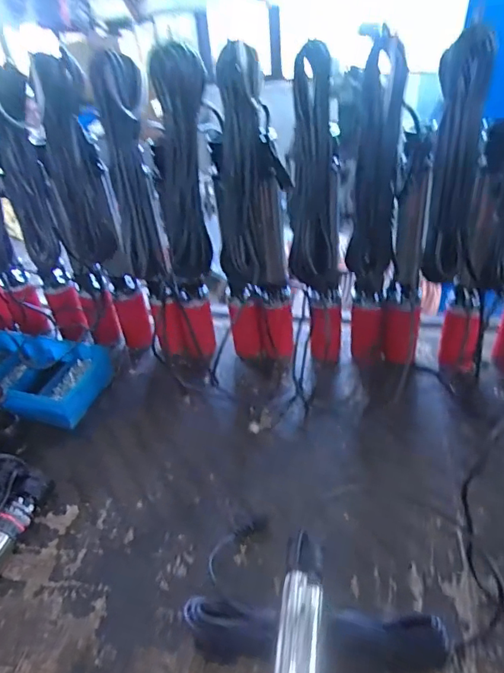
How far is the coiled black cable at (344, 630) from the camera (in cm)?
63.2
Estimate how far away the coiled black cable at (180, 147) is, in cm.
75.3
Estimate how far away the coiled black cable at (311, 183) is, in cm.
71.0
